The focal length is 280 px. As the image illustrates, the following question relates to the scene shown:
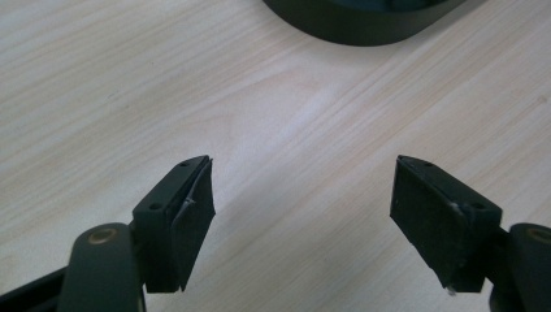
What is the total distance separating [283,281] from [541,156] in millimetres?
172

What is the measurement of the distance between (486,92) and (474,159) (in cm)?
4.7

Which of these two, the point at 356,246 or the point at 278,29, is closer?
the point at 356,246

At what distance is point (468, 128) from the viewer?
17.0cm

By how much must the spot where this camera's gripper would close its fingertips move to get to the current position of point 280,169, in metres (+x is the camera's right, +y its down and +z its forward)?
(-0.007, 0.000, 0.040)

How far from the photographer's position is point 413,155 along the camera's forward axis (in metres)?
0.16

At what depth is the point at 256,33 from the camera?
17.2cm

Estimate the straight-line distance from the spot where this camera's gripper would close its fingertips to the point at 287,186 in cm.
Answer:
4.0

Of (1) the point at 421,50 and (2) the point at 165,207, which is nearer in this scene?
(2) the point at 165,207

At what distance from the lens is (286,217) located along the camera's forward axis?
148 millimetres

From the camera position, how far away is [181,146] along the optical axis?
0.15 metres

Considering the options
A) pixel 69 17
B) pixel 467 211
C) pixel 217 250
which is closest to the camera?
pixel 467 211

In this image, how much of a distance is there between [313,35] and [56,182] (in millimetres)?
164

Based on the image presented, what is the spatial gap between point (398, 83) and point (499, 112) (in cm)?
6.7

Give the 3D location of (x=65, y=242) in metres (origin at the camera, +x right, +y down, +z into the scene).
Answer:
(-0.103, 0.042, 0.137)

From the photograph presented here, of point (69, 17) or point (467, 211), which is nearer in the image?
point (467, 211)

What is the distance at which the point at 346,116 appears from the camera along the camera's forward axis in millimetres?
165

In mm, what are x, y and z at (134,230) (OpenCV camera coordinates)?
(-34, 18, 67)

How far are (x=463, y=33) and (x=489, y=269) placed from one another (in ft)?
0.58

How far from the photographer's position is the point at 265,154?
0.15 meters

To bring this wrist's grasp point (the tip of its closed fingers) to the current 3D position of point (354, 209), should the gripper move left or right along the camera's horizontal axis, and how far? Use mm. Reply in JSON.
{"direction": "right", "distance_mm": 33}

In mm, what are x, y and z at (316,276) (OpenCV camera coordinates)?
(21, 61, 143)

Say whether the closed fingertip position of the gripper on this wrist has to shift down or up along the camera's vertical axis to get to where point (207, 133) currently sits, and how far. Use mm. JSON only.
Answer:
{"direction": "up", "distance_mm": 20}

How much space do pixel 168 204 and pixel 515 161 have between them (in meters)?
0.20

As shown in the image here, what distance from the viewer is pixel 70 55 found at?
0.16m

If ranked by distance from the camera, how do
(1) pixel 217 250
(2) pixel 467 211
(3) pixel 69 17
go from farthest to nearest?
(3) pixel 69 17 > (1) pixel 217 250 > (2) pixel 467 211

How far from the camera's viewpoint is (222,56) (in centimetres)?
16.7
